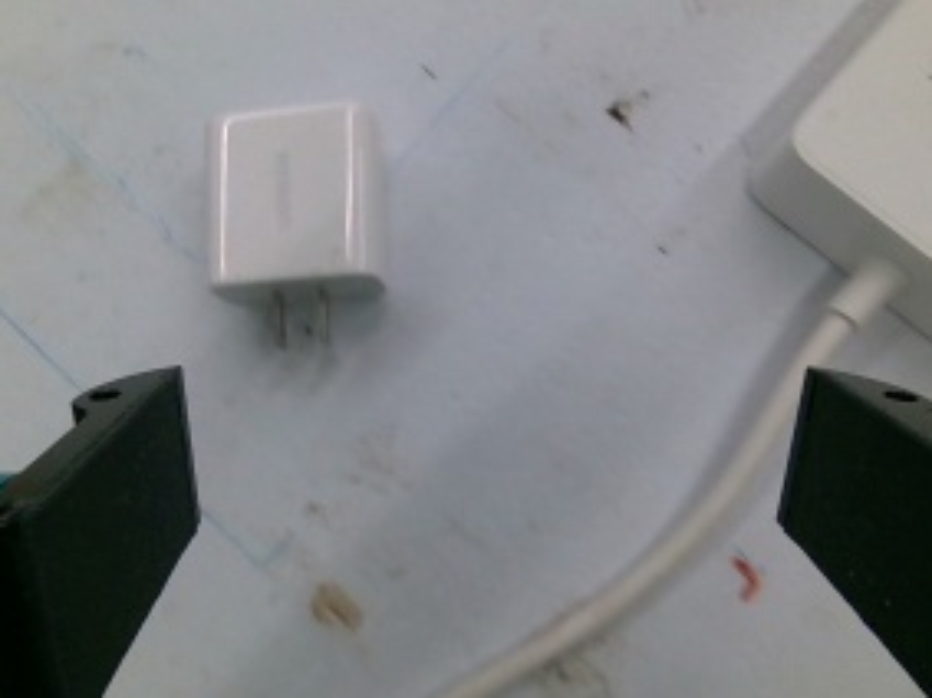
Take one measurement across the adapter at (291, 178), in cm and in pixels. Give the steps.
Physical size ≈ 5.0 cm
Opposite edges: (286, 110), (301, 298)
Apparent size = √((301 − 286)² + (298 − 110)²) = 189 px
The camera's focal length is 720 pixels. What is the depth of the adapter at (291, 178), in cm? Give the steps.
Depth = focal length × physical size ÷ apparent size = 720 × 5.0 ÷ 189 = 19.0 cm
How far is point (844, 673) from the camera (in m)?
0.188
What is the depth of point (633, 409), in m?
0.201
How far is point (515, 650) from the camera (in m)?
0.196
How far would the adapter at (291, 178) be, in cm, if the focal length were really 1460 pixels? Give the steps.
Depth = focal length × physical size ÷ apparent size = 1460 × 5.0 ÷ 189 = 38.6 cm
